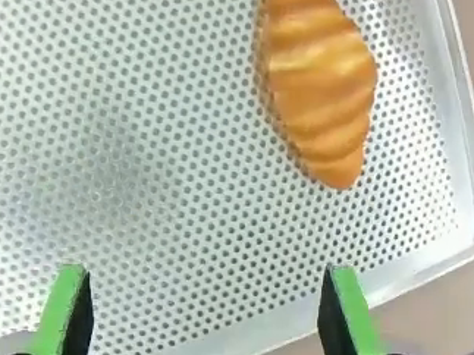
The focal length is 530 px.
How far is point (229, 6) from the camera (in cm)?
33.6
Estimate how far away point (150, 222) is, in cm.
33.5
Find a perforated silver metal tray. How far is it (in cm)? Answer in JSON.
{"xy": [65, 113], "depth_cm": 32.0}
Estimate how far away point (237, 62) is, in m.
0.34
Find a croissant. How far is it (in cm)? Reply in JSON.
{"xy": [316, 62], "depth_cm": 30.4}
